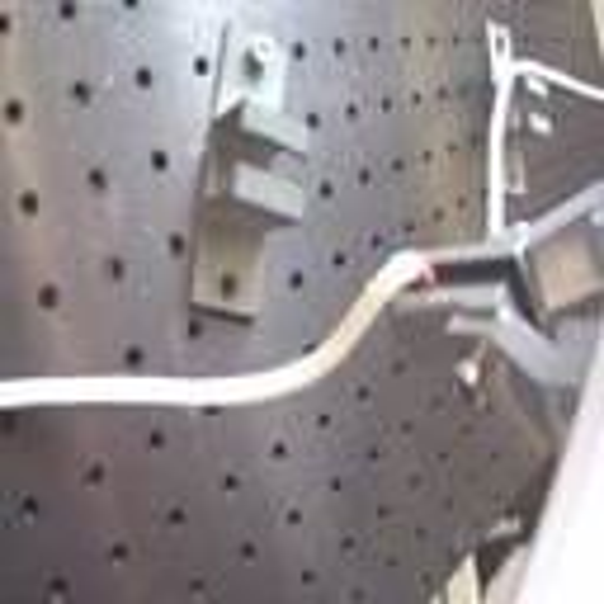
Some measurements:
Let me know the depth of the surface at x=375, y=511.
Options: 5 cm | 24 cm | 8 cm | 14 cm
24 cm

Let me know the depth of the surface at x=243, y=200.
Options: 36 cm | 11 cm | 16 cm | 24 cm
16 cm

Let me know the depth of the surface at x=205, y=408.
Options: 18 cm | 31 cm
18 cm

